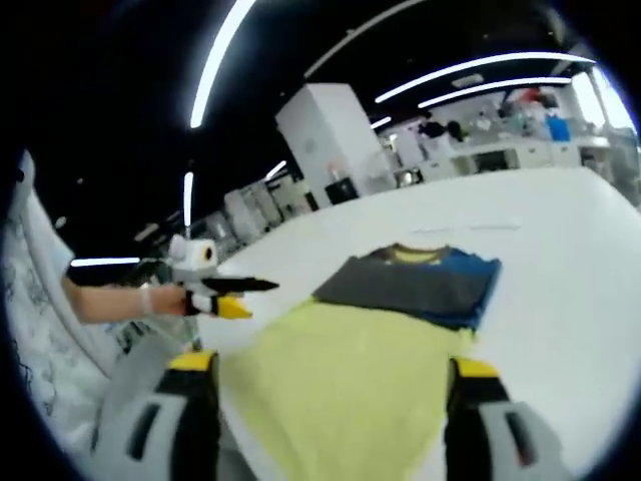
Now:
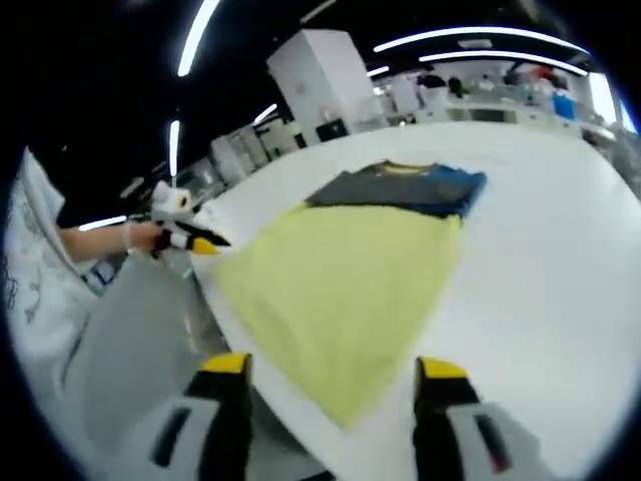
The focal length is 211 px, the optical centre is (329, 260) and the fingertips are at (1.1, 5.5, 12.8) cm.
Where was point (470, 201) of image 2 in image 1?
[483, 305]
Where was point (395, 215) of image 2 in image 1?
[405, 326]
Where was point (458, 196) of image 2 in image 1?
[472, 301]
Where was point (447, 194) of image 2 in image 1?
[460, 298]
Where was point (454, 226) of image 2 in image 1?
[466, 342]
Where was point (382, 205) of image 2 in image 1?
[392, 311]
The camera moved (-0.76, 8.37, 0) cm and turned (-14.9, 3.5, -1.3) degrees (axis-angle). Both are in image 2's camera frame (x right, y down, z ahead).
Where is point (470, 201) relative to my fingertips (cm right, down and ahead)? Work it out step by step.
In image 1: (483, 305)
Lens distortion: too large to triangulate
Depth ≈ 23.3 cm
Right of the camera ≈ 19.1 cm
Down from the camera ≈ -7.9 cm
From the fingertips = (right, down, depth) − fingertips = (19.1, -7.9, 23.3) − (1.1, 5.5, 12.8) = (18.0, -13.4, 10.5) cm
Between the fingers? no
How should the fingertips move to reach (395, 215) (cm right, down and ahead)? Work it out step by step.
In image 1: (405, 326)
Lens distortion: too large to triangulate
Depth ≈ 28.2 cm
Right of the camera ≈ 9.2 cm
Down from the camera ≈ -6.2 cm
From the fingertips = (right, down, depth) − fingertips = (9.2, -6.2, 28.2) − (1.1, 5.5, 12.8) = (8.1, -11.7, 15.4) cm
Between the fingers? no
